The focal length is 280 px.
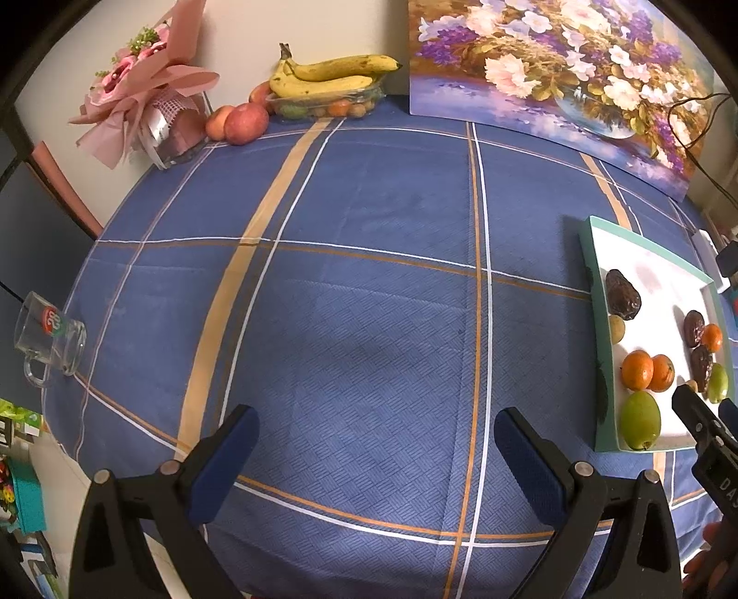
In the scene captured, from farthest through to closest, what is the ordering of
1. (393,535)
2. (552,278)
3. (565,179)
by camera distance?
(565,179), (552,278), (393,535)

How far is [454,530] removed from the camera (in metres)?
0.153

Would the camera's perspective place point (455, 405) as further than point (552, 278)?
No

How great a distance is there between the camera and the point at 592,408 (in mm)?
176

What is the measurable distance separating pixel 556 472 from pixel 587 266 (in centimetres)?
25.0

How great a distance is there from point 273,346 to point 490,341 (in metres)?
0.172

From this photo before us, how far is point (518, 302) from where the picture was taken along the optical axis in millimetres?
218

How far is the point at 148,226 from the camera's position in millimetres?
310

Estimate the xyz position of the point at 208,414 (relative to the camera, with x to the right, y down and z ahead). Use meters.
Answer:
(-0.138, 0.076, 0.199)

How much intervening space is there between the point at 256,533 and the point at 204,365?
0.148 metres

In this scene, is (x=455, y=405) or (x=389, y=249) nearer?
(x=455, y=405)

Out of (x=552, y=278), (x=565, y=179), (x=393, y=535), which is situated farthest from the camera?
(x=565, y=179)

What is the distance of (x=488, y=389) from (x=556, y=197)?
0.829 ft

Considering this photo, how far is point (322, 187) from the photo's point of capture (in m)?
0.290

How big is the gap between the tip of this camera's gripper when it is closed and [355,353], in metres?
0.083

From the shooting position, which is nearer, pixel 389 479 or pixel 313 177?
pixel 389 479

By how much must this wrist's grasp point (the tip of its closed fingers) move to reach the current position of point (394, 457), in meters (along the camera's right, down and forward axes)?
(0.014, 0.058, 0.049)

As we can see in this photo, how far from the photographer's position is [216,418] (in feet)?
0.646

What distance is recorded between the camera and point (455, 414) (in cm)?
18.8

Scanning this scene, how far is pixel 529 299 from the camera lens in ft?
0.716

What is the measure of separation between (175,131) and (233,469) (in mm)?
543

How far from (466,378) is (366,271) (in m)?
0.120

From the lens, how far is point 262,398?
0.664ft

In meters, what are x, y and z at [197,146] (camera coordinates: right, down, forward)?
(-0.332, -0.334, 0.380)

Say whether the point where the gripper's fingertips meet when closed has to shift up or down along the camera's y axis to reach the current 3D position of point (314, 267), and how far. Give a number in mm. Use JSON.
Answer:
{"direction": "up", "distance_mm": 85}

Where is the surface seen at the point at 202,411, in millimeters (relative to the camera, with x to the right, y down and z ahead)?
(-145, 75, 200)

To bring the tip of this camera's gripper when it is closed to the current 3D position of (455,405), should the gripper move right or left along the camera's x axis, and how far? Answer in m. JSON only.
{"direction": "right", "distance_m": 0.059}
